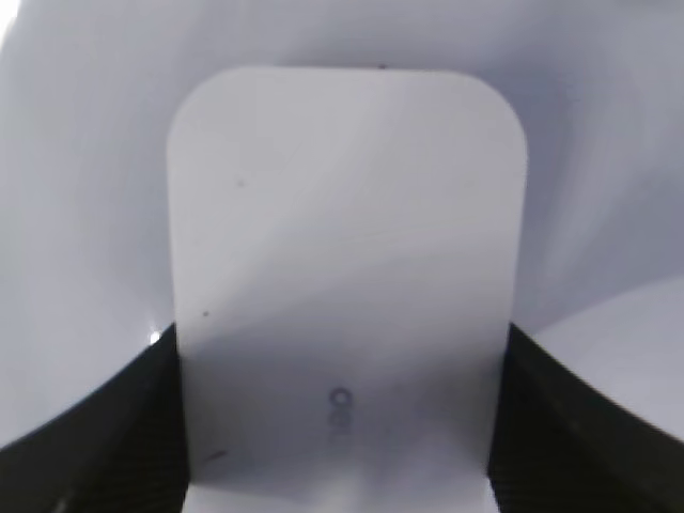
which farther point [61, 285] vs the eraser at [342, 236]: Point [61, 285].
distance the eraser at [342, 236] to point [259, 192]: 16 mm.
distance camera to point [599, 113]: 100 mm.
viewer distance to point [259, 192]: 89 mm.
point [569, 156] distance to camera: 103 mm.
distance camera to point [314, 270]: 92 mm.
